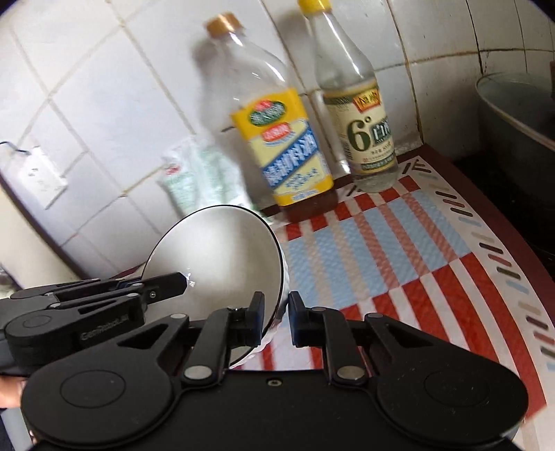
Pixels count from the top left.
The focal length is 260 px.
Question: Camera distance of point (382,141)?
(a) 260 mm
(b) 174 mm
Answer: a

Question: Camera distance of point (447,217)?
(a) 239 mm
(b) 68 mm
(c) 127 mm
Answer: a

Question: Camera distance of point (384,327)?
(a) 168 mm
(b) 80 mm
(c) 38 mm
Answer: b

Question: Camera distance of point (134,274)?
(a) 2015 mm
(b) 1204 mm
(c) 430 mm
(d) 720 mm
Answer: c

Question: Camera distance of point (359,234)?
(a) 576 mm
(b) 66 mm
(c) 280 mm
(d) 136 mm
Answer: c

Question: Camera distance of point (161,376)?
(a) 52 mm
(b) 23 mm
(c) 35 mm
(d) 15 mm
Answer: a

